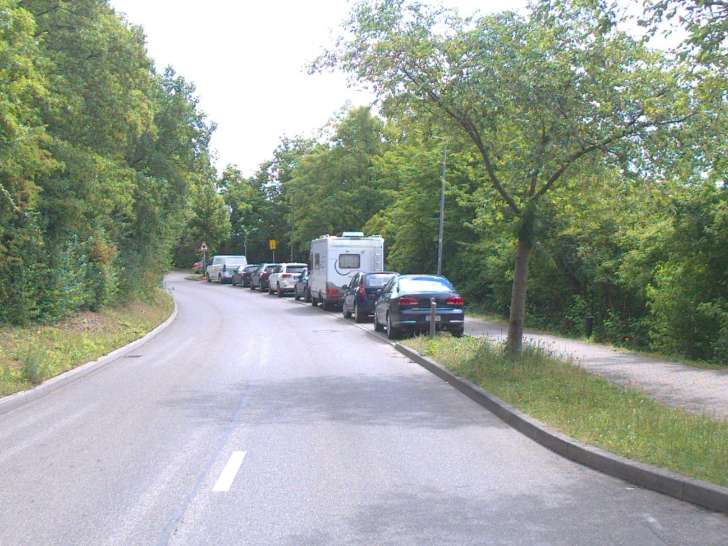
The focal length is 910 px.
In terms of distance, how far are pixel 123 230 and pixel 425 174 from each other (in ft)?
50.3

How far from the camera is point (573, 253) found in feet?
80.0

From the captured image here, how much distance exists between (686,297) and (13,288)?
40.8 ft

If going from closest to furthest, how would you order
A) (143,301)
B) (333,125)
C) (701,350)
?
(701,350)
(143,301)
(333,125)

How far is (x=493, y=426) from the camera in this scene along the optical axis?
9452 mm

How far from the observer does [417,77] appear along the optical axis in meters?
12.6

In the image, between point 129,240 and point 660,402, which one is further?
point 129,240

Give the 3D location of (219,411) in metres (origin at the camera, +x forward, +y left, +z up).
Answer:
(10.56, 1.69, -1.54)

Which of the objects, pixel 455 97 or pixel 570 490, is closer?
pixel 570 490

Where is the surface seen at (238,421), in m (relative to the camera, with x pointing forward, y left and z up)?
(9.74, 1.35, -1.52)

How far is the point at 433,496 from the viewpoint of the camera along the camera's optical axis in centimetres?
646

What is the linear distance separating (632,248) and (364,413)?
1390 cm

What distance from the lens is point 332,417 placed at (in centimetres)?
1003

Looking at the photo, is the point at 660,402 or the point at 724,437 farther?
the point at 660,402

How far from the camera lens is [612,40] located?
6971mm

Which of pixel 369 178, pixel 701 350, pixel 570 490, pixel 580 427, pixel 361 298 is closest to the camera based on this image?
pixel 570 490

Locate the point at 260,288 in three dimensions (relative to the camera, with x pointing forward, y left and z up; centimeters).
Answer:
(5478, 627, -91)

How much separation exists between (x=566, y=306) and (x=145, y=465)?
19963 mm

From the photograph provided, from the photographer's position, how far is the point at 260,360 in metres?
16.8

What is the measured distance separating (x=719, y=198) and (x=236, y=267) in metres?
51.6

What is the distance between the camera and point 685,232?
16.6 meters

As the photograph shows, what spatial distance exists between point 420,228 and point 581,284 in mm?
15213

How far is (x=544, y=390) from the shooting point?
36.6 ft
